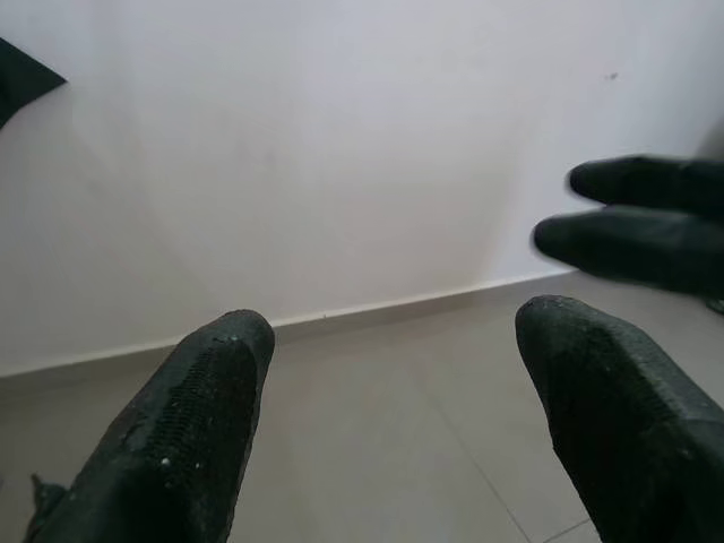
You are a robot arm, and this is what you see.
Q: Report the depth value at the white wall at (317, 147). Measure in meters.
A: 0.881
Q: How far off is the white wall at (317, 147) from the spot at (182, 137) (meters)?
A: 0.240
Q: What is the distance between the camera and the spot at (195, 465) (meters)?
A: 0.062
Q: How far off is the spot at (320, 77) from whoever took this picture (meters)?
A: 0.820
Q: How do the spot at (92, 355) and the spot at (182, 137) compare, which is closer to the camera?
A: spot at (182, 137)
